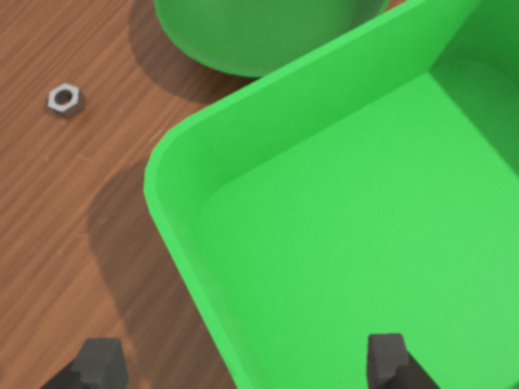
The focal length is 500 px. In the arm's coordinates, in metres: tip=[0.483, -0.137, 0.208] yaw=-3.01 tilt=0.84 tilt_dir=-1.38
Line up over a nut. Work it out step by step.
Nut: pixel (63, 96)
Spot straight below the gripper: (297, 379)
Error right in the image: about -0.156 m
Error up in the image: about 0.181 m
Image right, in the arm's axes = (cos(yaw), sin(yaw)) = (cos(-3.01), sin(-3.01)) = (-0.991, -0.131)
Image up, in the arm's axes = (-sin(yaw), cos(yaw)) = (0.131, -0.991)
Move = error right * image right + error up * image up = -0.156 * (-0.991, -0.131) + 0.181 * (0.131, -0.991) = (0.178, -0.159) m
Target = tip + move = (0.483, -0.137) + (0.178, -0.159) = (0.661, -0.296) m
Distance to move = sqrt(0.178^2 + (-0.159)^2) = 0.239 m
Already lined up (within 0.02 m)? 0.239 >= 0.02, so no
